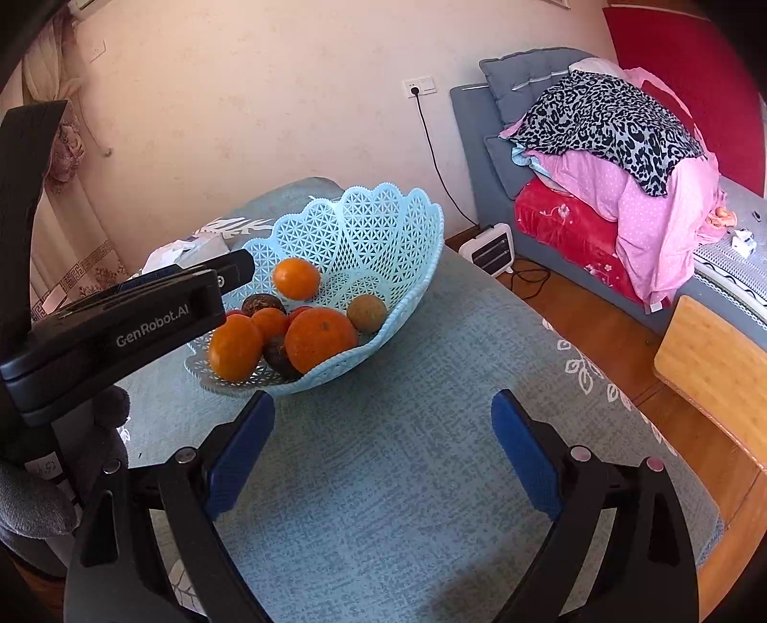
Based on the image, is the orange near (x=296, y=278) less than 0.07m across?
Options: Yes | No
Yes
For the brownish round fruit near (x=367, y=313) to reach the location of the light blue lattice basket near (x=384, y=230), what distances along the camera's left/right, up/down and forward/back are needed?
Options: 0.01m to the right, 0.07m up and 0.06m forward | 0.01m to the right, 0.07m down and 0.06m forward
0.01m to the right, 0.07m up and 0.06m forward
